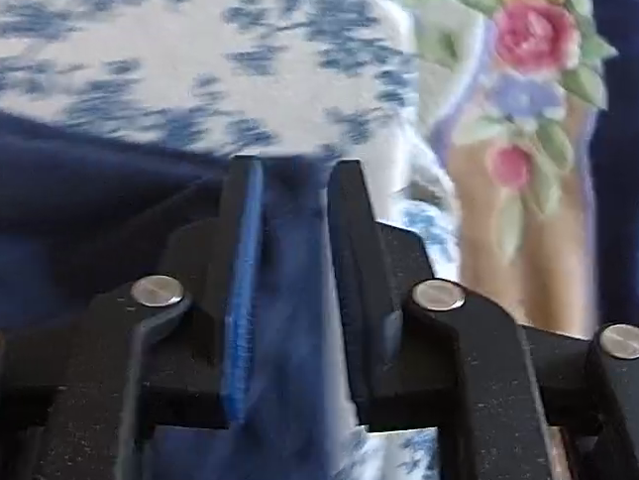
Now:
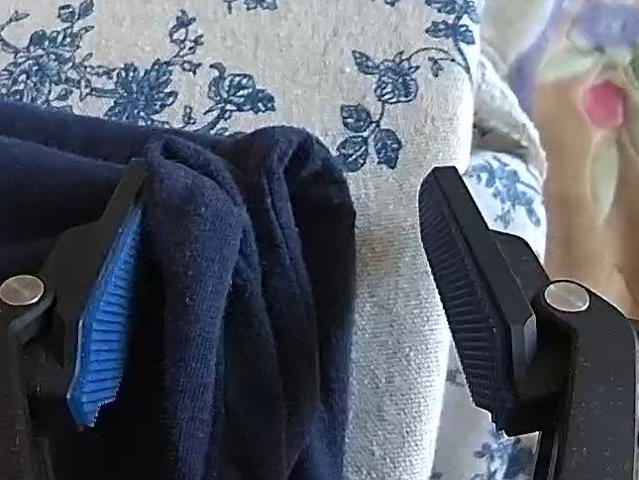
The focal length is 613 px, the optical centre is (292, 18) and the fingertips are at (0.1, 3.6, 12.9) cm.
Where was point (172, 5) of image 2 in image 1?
[193, 68]
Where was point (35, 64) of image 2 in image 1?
[90, 105]
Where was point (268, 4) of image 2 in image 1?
[265, 72]
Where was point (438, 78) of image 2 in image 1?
[383, 130]
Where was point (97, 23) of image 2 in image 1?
[139, 77]
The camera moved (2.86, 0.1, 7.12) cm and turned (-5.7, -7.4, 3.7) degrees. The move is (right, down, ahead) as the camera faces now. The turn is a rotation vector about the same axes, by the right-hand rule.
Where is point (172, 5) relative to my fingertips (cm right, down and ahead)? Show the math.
Same point in image 1: (193, 68)
Lens distortion: small
Corrected for the turn = (193, 68) rotated by (5.7, 7.4, -3.7) degrees = (275, 10)
Disparity in x = 275 − 172 = 103 px
Pixels from centre = 275 − 292 = -17 px
Depth = (focal length × move right − pixels from centre × move ahead) / disparity = (613 × 2.86 − (-17) × 7.12) / 103 = (1753.18 − (-121.04)) / 103 = 1874.22 / 103 = 18.2 cm
Right of the camera = (x − centre x) × depth / focal length = (172 − 292) × 18.2 / 613 = -3.6 cm
Down from the camera = (y − centre y) × depth / focal length = (5 − 18) × 18.2 / 613 = -0.4 cm
From the fingertips = (right, down, depth) − fingertips = (-3.6, -0.4, 18.2) − (0.1, 3.6, 12.9) = (-3.7, -4.0, 5.3) cm
Between the fingers? no
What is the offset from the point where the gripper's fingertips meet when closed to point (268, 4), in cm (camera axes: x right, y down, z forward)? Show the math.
Same point in image 1: (265, 72)
Lens distortion: small
Corrected for the turn = (265, 72) rotated by (5.7, 7.4, -3.7) degrees = (346, 10)
Disparity in x = 346 − 268 = 78 px
Pixels from centre = 346 − 292 = 54 px
Depth = (focal length × move right − pixels from centre × move ahead) / disparity = (613 × 2.86 − 54 × 7.12) / 78 = (1753.18 − 384.48) / 78 = 1368.7 / 78 = 17.5 cm
Right of the camera = (x − centre x) × depth / focal length = (268 − 292) × 17.5 / 613 = -0.7 cm
Down from the camera = (y − centre y) × depth / focal length = (4 − 18) × 17.5 / 613 = -0.4 cm
From the fingertips = (right, down, depth) − fingertips = (-0.7, -0.4, 17.5) − (0.1, 3.6, 12.9) = (-0.8, -4.0, 4.6) cm
Between the fingers? no
